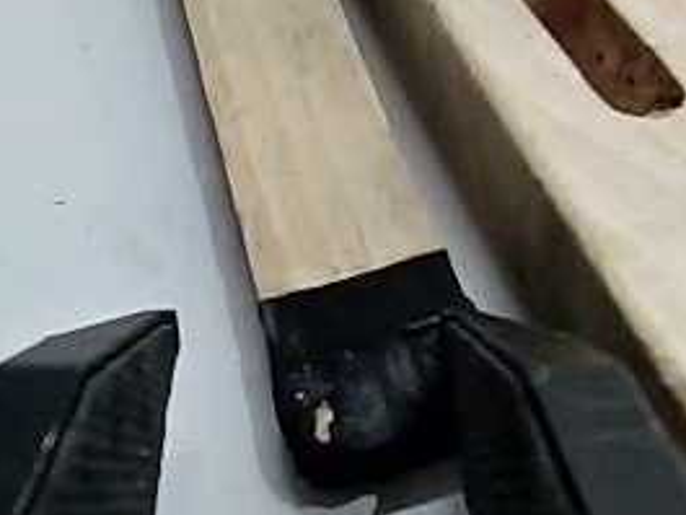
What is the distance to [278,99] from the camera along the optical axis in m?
0.120

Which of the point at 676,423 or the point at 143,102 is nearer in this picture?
the point at 676,423

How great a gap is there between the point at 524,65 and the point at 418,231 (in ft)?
0.086

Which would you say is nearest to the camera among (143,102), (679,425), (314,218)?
(679,425)

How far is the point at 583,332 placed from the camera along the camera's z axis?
92mm

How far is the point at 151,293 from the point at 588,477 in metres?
0.070

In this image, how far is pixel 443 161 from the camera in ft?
0.404

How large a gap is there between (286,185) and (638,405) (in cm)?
5.8

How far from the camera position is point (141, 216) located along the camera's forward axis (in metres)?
0.121

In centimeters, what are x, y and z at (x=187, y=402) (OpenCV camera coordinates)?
(-2.0, 1.9, 10.1)

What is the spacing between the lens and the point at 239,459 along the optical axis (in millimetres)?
95

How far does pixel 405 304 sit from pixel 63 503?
0.162ft

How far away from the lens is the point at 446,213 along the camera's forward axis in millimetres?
117

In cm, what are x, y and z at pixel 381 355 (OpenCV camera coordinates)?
(0.5, 1.2, 9.5)

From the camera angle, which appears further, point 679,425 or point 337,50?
point 337,50

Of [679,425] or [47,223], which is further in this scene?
[47,223]

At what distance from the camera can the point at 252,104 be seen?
0.120m

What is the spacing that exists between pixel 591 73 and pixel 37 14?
0.107m

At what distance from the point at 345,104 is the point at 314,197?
0.72 inches

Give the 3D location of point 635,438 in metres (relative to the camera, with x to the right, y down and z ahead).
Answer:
(0.024, 0.015, 0.066)

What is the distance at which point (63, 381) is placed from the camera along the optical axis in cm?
7.1

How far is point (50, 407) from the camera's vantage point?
0.220 ft

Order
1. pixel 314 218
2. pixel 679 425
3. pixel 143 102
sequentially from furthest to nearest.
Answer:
pixel 143 102, pixel 314 218, pixel 679 425
